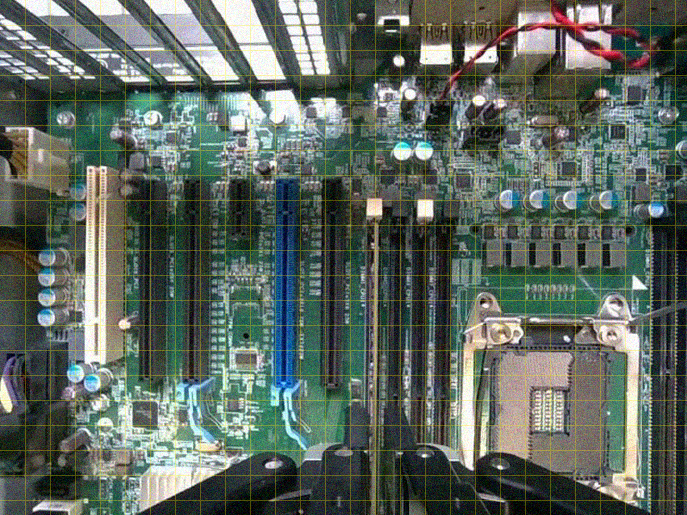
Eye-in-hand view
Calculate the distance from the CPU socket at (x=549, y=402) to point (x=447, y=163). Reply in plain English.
Point (x=447, y=163) lies at a distance from the CPU socket at (x=549, y=402) of about 11.5 cm.
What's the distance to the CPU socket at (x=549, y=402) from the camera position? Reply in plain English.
The CPU socket at (x=549, y=402) is at a depth of 18.4 cm.
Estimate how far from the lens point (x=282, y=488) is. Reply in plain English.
Measured from the camera, point (x=282, y=488) is 8.7 cm away.
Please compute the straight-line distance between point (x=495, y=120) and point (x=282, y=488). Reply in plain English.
A string stretched from point (x=495, y=120) to point (x=282, y=488) would measure 16.7 cm.
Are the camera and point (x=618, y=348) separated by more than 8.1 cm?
yes
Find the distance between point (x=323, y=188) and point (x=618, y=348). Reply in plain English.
As the crow flies, point (x=323, y=188) to point (x=618, y=348) is 14.6 cm.
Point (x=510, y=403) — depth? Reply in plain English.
The distance between the camera and point (x=510, y=403) comes out to 18.5 cm.
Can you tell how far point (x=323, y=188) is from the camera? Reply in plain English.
By my estimate, point (x=323, y=188) is 18.3 cm from the camera.
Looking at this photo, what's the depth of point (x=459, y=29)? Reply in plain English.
In camera coordinates, point (x=459, y=29) has a depth of 17.4 cm.
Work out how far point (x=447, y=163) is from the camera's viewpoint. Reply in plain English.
Seen from the camera, point (x=447, y=163) lies at a depth of 18.8 cm.
